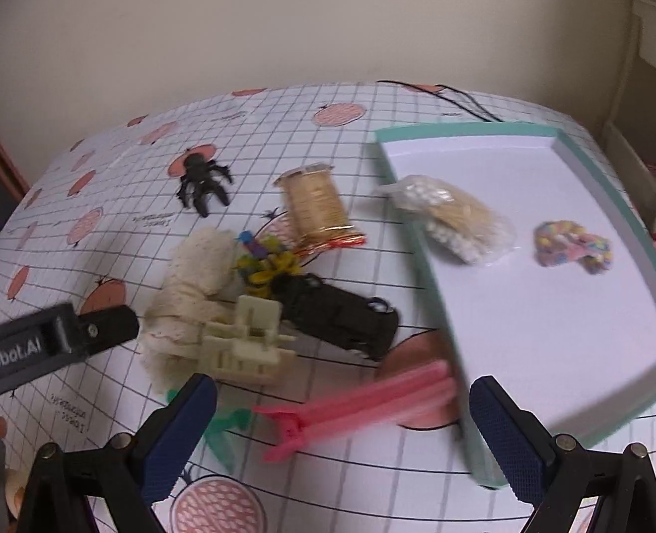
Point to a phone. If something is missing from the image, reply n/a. n/a
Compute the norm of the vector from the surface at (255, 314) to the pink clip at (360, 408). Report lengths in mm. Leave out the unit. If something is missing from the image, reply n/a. 70
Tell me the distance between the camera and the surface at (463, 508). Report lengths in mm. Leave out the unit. 114
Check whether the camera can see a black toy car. yes
